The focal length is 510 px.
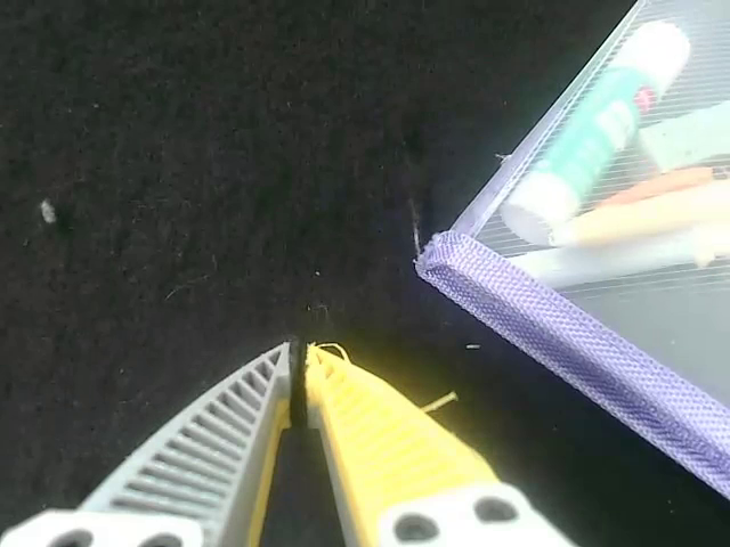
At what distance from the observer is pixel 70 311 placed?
0.635ft

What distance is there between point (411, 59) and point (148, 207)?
0.124 m

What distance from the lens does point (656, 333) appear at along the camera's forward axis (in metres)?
0.164

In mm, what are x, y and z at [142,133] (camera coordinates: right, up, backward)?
(-95, 60, -219)

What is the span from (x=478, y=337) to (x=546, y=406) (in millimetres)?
30

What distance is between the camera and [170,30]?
0.772 feet

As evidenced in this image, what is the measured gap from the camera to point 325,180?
0.202 metres

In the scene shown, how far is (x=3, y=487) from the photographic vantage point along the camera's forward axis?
17.3cm

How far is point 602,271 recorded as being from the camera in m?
0.173

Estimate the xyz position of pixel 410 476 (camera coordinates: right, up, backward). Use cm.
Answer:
(0.8, -3.4, -8.8)

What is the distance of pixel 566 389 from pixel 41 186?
0.711 feet

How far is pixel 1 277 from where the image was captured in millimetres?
198

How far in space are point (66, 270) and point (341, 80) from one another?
134mm

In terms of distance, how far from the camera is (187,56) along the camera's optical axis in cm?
23.0

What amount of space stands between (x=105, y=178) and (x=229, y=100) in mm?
60

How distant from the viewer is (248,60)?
225mm

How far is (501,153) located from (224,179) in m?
0.110

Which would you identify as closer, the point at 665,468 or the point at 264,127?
the point at 665,468

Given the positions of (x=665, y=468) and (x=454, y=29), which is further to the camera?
(x=454, y=29)

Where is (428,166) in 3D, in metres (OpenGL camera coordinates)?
(0.024, 0.042, -0.199)
